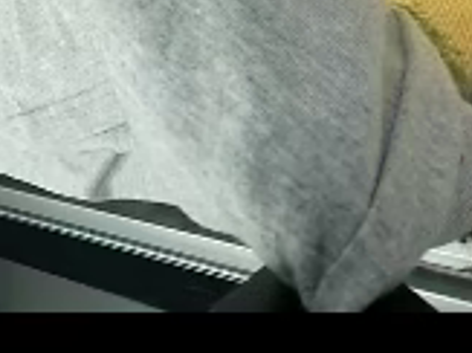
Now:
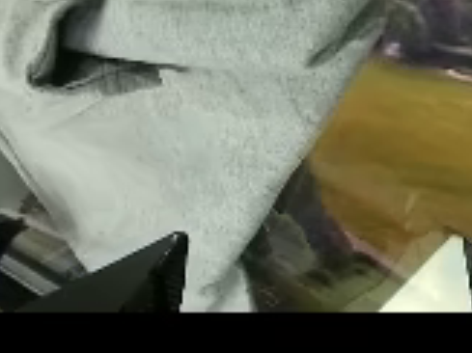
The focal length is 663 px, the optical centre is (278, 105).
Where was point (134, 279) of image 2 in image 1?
on the gripper
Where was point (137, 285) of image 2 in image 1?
on the gripper
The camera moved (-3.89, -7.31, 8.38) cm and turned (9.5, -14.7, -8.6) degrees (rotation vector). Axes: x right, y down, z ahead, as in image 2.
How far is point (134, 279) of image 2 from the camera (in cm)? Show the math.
In image 1: it moves with the camera, so can't triangulate
Depth by eye ~ 15.6 cm
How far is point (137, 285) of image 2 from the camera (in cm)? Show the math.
In image 1: it moves with the camera, so can't triangulate
Depth by eye ~ 15.6 cm
